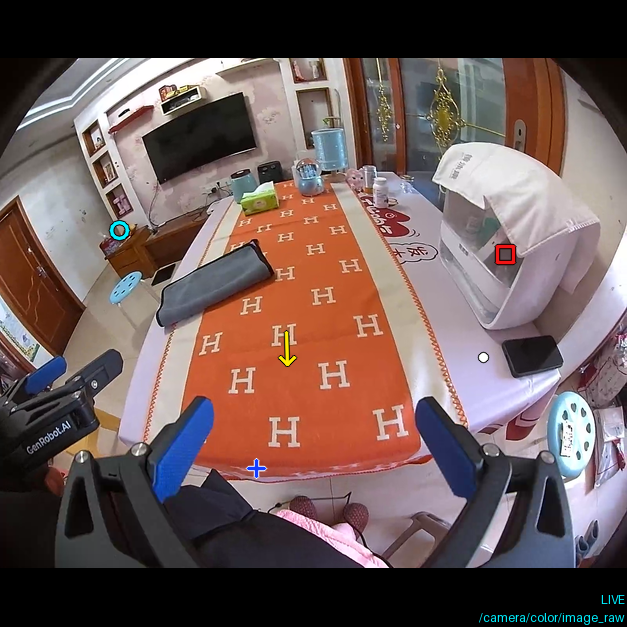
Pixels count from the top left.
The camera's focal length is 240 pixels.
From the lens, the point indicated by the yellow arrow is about 39.1 centimeters away.
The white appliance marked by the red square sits 27.4 centimeters from the camera.
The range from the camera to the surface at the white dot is 33.9 centimeters.
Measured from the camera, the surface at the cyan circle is 202.4 centimeters away.
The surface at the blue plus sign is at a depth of 30.1 centimeters.
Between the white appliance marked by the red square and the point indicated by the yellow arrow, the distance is 40.3 centimeters.
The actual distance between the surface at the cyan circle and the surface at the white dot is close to 339.7 centimeters.
